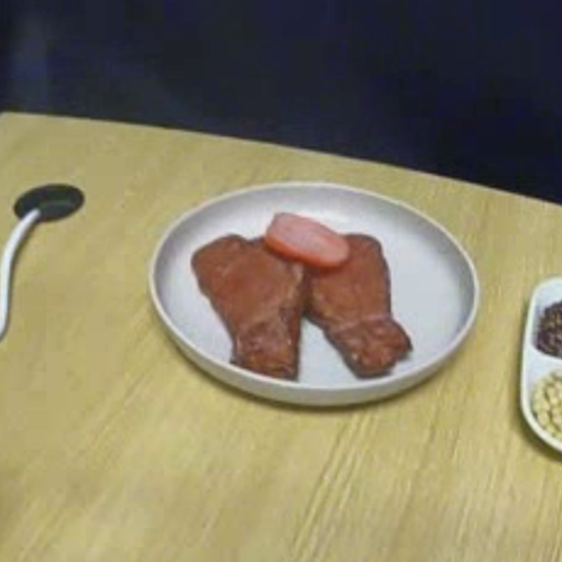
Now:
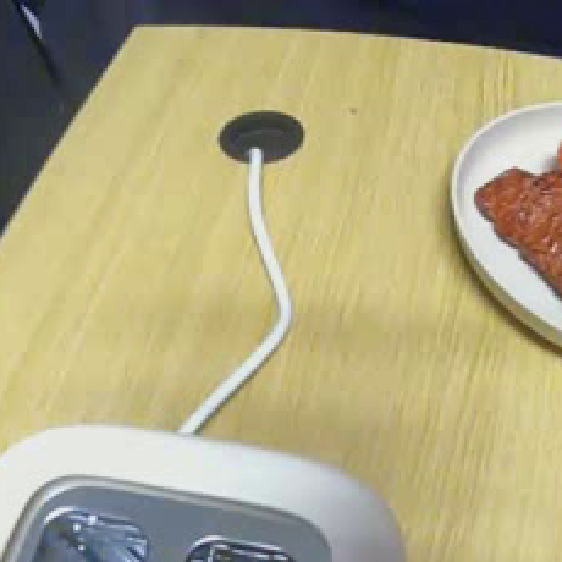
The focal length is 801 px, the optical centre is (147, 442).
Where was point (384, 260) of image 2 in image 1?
[101, 301]
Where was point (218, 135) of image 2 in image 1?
[16, 200]
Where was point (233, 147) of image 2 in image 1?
[21, 209]
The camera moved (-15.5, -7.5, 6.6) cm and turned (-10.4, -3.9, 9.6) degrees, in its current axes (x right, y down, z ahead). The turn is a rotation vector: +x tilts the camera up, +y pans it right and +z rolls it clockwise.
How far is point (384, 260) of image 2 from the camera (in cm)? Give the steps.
Same point in image 1: (101, 301)
Lens distortion: too large to triangulate
Estimated depth ≈ 42.2 cm
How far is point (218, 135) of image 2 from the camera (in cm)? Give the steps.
Same point in image 1: (16, 200)
Lens distortion: too large to triangulate
Estimated depth ≈ 49.8 cm
